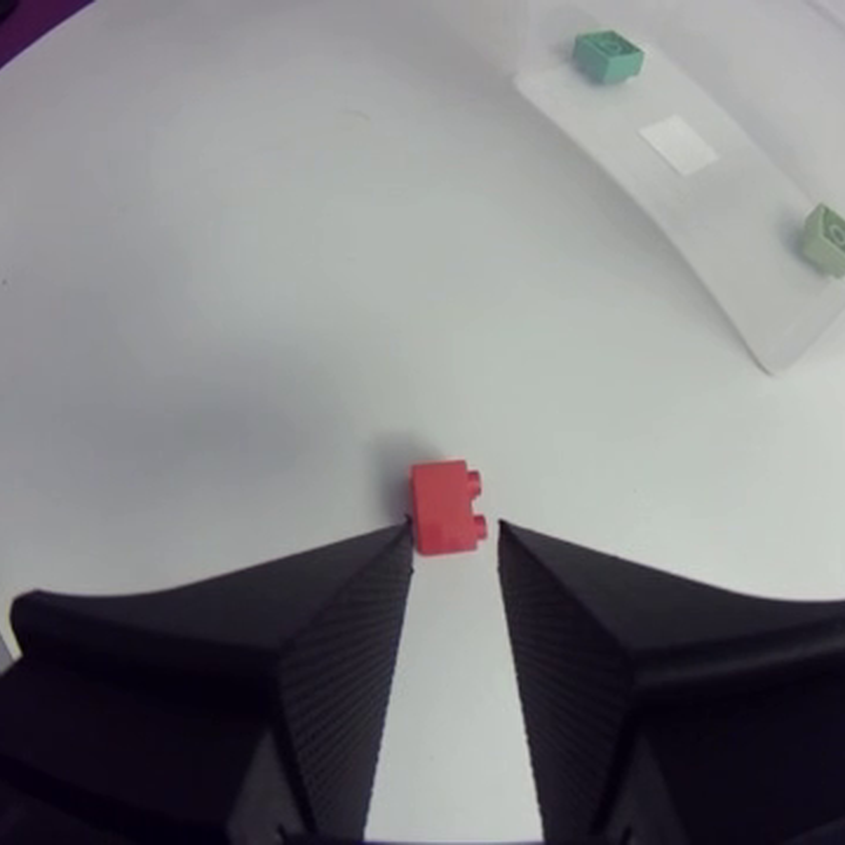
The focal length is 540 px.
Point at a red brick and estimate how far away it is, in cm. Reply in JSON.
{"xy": [449, 503], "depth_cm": 17.6}
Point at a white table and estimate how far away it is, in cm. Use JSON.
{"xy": [205, 308], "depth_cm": 22.4}
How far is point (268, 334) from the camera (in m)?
0.22
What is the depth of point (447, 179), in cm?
25.4
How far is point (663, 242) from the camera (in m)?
0.26
